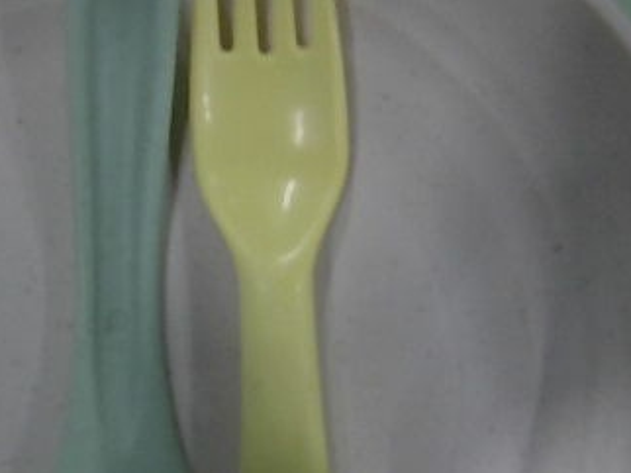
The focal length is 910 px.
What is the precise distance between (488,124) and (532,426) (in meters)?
0.056

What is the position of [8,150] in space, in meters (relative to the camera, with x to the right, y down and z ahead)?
(-0.051, -0.014, 0.147)

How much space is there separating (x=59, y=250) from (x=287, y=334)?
0.135ft

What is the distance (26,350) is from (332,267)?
0.055 metres

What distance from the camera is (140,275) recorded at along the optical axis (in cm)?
15.2

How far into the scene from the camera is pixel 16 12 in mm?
141

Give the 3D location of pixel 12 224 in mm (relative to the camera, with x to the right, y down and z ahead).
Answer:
(-51, -2, 150)

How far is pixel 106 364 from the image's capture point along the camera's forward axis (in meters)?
0.153

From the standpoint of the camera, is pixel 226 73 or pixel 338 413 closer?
pixel 226 73

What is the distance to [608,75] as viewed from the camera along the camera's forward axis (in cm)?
14.9

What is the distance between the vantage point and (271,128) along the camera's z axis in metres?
0.146

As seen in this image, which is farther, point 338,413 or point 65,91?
point 338,413

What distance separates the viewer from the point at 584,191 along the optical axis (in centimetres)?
15.9

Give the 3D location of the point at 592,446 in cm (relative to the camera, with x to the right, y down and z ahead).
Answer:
(4.9, 3.8, 16.9)

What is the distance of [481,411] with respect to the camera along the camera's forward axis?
0.170m

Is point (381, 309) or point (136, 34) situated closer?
point (136, 34)

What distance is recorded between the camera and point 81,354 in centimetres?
15.4

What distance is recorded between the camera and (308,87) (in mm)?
146

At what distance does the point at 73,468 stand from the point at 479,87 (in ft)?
0.312

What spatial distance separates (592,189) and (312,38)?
0.054 m
